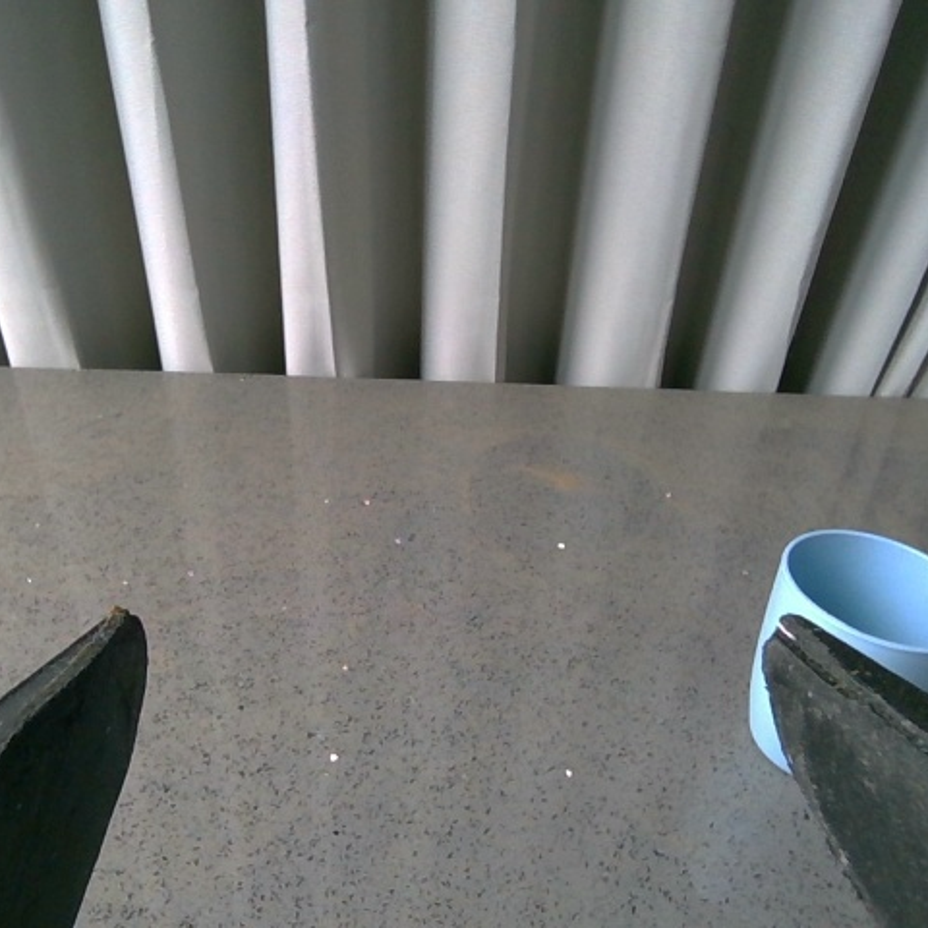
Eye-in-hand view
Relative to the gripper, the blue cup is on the right.
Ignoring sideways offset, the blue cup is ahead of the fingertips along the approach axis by 21cm.
